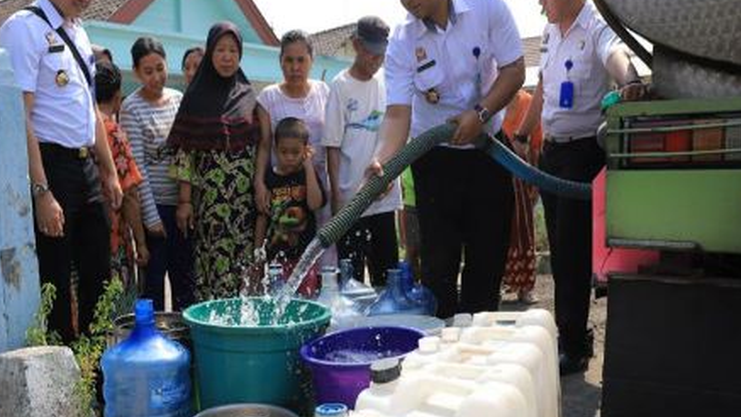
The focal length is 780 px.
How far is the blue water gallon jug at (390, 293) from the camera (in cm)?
397.5
